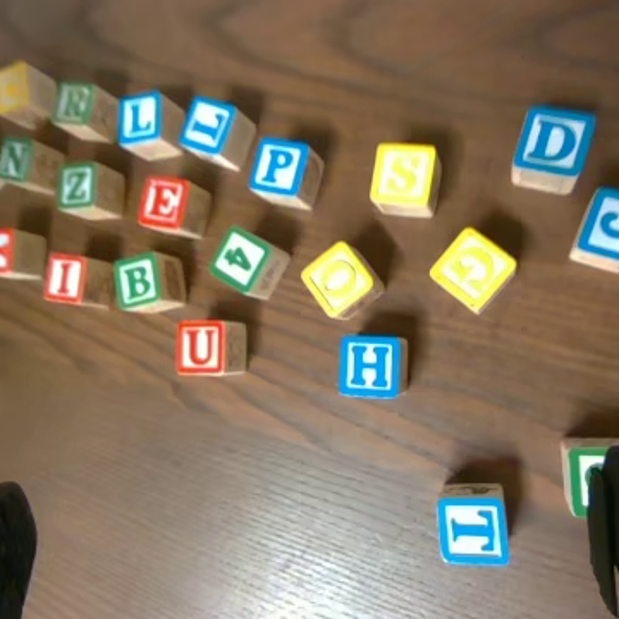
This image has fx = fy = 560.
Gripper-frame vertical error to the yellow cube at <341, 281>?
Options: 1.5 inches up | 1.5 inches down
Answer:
1.5 inches down
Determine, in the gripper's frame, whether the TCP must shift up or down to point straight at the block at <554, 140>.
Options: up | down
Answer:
up
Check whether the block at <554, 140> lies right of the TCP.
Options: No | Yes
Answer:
Yes
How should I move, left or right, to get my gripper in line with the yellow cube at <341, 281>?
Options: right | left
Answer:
right
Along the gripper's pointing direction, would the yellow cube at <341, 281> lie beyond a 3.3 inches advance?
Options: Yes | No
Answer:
Yes
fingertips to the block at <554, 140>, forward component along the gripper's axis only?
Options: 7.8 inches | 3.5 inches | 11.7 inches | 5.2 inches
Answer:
7.8 inches
